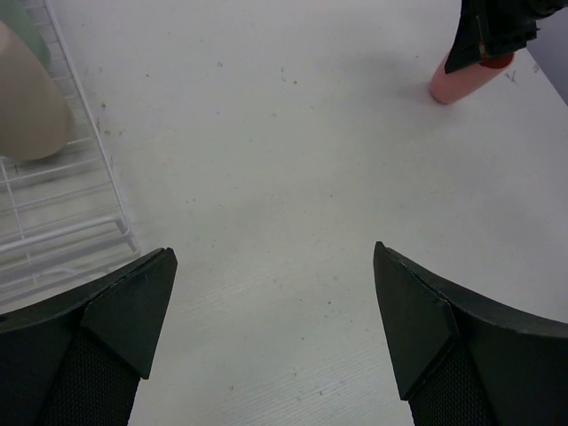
end effector to the beige tumbler at x=32, y=107 axial: 169 millimeters
the beige tumbler at x=32, y=107 lateral offset from jaws: Left by 197 millimeters
